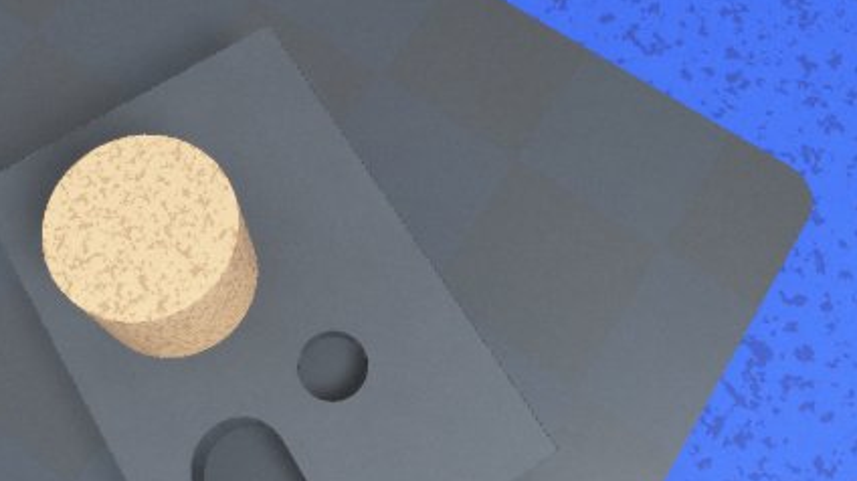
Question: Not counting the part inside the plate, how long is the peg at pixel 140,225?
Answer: 47 millimetres.

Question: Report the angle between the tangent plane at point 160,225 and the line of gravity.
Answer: 90 degrees.

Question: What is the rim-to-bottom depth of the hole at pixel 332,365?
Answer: 10 millimetres.

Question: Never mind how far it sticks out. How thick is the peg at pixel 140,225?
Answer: 48 millimetres.

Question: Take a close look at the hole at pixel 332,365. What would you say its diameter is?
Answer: 20 millimetres.

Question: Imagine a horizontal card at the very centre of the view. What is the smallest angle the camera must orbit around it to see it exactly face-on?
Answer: 17 degrees.

